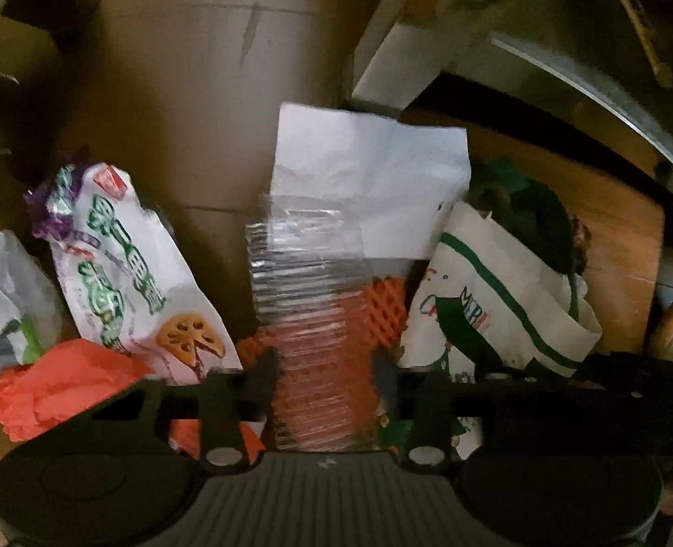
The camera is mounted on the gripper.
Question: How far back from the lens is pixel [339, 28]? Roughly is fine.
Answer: roughly 19 centimetres

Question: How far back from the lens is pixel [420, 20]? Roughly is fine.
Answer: roughly 9 centimetres

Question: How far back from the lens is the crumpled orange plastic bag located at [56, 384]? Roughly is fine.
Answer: roughly 12 centimetres

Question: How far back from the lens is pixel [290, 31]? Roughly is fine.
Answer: roughly 19 centimetres

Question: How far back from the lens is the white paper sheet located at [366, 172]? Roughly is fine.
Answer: roughly 20 centimetres

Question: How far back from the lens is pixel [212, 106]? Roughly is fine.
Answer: roughly 18 centimetres

